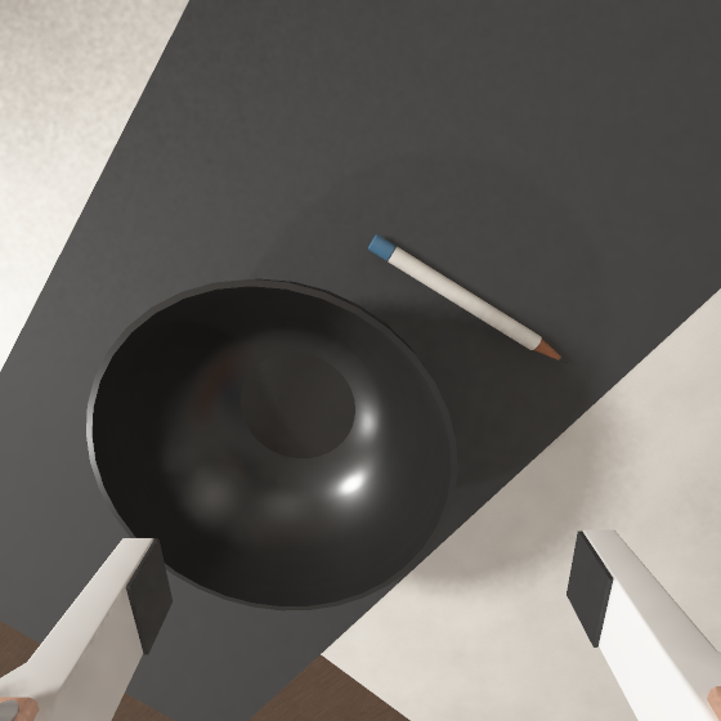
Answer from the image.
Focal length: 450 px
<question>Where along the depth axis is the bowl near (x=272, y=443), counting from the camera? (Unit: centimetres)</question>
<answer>29.9 centimetres</answer>
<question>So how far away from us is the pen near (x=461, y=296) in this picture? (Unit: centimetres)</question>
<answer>25.2 centimetres</answer>
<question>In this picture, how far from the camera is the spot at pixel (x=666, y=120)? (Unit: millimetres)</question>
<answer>225 millimetres</answer>
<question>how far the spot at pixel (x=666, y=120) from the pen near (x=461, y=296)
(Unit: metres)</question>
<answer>0.132 metres</answer>
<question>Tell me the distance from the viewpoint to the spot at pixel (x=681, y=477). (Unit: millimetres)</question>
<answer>288 millimetres</answer>
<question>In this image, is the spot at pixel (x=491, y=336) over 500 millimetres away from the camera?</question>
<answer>no</answer>
